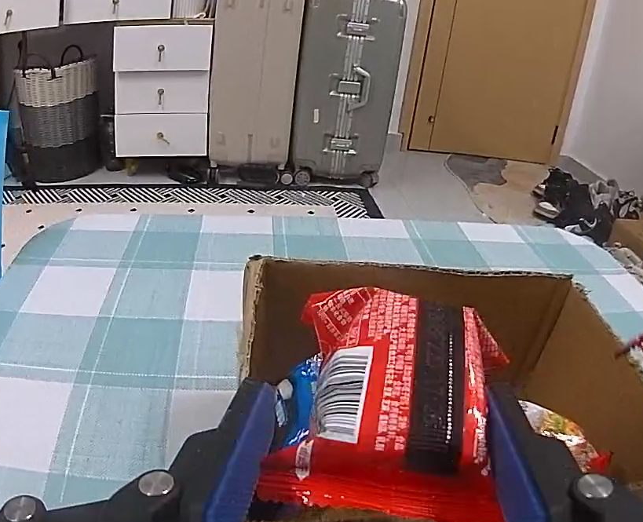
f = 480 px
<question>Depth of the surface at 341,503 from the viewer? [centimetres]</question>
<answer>Around 10.6 centimetres</answer>
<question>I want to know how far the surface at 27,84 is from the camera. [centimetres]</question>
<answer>Around 142.2 centimetres</answer>
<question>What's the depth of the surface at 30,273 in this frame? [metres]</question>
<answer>Around 0.418 metres</answer>
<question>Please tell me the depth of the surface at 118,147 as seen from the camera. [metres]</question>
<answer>Around 1.661 metres</answer>
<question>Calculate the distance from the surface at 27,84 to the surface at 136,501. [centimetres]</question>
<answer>Around 183.1 centimetres</answer>
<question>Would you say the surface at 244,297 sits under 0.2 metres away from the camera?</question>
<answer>Nope</answer>
